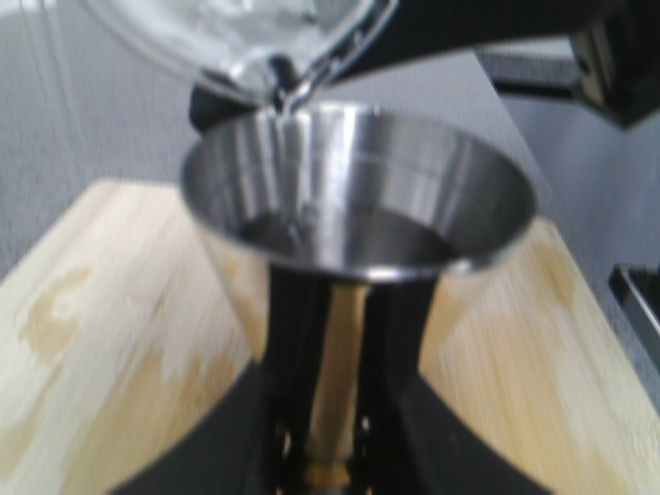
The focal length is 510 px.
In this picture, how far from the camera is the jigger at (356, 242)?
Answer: about 0.094 m
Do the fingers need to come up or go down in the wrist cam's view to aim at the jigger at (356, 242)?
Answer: up
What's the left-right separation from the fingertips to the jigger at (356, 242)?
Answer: right by 0.005 m
